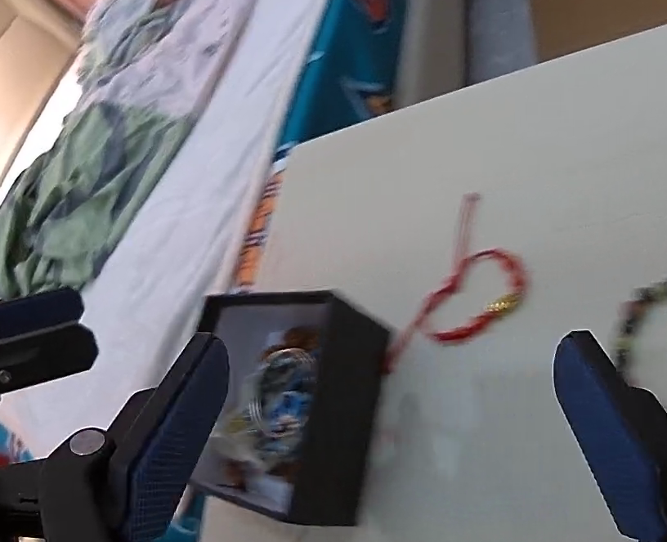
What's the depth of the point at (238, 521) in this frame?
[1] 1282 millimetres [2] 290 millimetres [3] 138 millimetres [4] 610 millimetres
2

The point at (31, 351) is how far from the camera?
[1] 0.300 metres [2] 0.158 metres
2

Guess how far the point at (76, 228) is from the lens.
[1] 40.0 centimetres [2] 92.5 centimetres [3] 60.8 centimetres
3

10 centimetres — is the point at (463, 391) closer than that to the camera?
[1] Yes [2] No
2

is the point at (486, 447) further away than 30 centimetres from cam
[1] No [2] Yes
1

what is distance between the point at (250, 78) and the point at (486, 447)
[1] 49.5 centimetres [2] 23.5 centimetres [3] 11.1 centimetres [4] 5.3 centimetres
1

